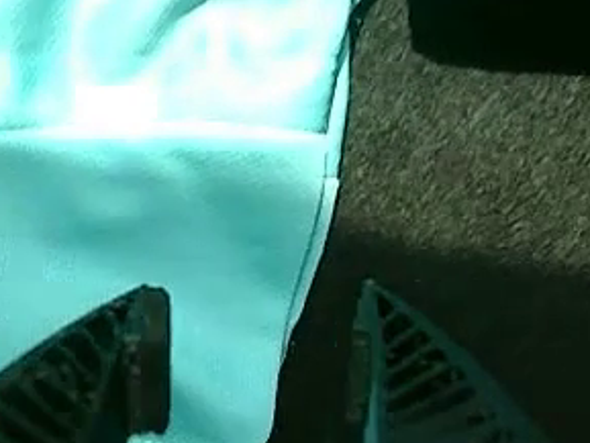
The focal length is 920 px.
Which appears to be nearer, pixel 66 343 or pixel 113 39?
pixel 66 343

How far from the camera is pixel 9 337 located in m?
0.207

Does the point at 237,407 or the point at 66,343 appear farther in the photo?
the point at 237,407

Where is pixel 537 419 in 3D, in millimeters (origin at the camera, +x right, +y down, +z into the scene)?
(61, 50, 247)

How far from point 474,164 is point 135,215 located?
0.088 meters

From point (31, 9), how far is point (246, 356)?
9.6cm

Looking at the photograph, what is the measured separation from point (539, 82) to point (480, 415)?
0.498 ft

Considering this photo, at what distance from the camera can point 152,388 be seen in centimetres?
13.1

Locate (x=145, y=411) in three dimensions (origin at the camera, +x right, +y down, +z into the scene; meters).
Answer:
(-0.021, 0.027, 0.131)

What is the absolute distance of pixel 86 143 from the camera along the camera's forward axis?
0.206m

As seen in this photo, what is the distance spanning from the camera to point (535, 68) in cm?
24.3

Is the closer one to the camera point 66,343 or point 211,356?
point 66,343

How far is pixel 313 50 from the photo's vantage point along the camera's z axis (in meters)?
0.222

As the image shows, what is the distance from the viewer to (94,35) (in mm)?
215

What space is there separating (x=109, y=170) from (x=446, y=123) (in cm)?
8.8

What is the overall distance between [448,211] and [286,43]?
0.196 feet

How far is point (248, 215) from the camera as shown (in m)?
0.216

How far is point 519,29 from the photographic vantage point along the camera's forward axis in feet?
0.794

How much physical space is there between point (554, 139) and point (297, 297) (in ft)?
0.259

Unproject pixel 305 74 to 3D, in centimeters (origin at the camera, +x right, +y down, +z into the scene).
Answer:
(0.2, -3.5, 22.1)

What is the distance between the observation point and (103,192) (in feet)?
0.681
